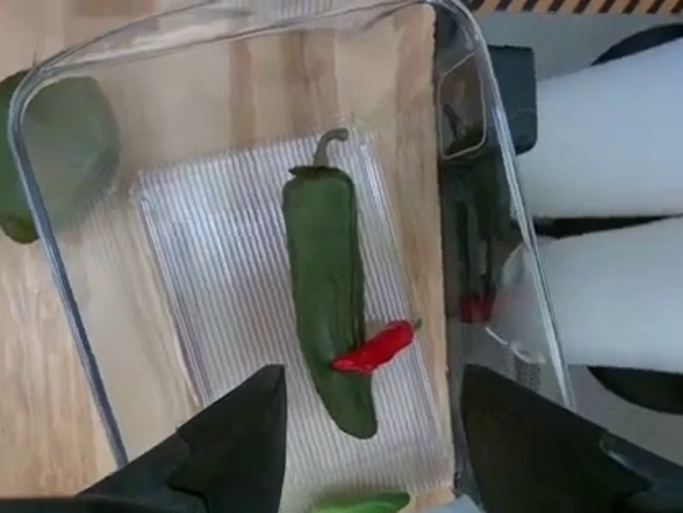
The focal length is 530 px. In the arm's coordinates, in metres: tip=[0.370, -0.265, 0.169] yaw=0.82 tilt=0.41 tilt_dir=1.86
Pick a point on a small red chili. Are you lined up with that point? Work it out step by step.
Small red chili: at (374, 348)
Spot straight below the gripper: (278, 338)
Error right in the picture: about 0.041 m
Error up in the picture: about -0.003 m
Picture right, in the arm's axes = (cos(yaw), sin(yaw)) = (cos(0.82), sin(0.82)) = (0.682, 0.731)
Picture up, in the arm's axes = (-sin(yaw), cos(yaw)) = (-0.731, 0.682)
Move = error right * picture right + error up * picture up = 0.041 * (0.682, 0.731) + (-0.003) * (-0.731, 0.682) = (0.030, 0.028) m
New position = tip + move = (0.370, -0.265) + (0.030, 0.028) = (0.400, -0.237) m
Length of the move = sqrt(0.030^2 + 0.028^2) = 0.041 m
Lined up (within 0.02 m)? 0.041 >= 0.02, so no
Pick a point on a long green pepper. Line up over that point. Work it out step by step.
Long green pepper: at (330, 295)
Spot straight below the gripper: (278, 338)
Error right in the picture: about 0.020 m
Error up in the picture: about 0.021 m
Picture right, in the arm's axes = (cos(yaw), sin(yaw)) = (cos(0.82), sin(0.82)) = (0.682, 0.731)
Picture up, in the arm's axes = (-sin(yaw), cos(yaw)) = (-0.731, 0.682)
Move = error right * picture right + error up * picture up = 0.020 * (0.682, 0.731) + 0.021 * (-0.731, 0.682) = (-0.002, 0.029) m
New position = tip + move = (0.370, -0.265) + (-0.002, 0.029) = (0.368, -0.236) m
Length of the move = sqrt((-0.002)^2 + 0.029^2) = 0.029 m
Already lined up (within 0.02 m)? 0.029 >= 0.02, so no
